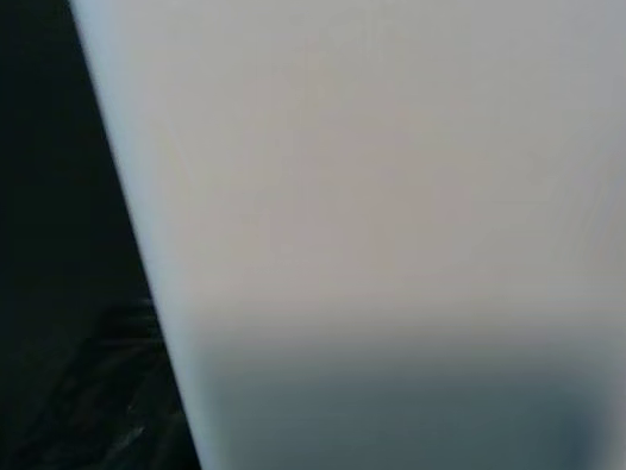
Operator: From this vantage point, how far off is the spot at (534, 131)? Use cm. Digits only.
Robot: 4.7
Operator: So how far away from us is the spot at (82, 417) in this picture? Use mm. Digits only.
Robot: 57
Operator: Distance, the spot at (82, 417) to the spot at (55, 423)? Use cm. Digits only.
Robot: 0.3
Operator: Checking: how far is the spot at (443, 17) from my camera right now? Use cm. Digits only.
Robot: 4.3
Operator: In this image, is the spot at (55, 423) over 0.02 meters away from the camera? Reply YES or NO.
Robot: YES.
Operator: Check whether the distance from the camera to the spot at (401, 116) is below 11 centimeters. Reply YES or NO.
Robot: YES.
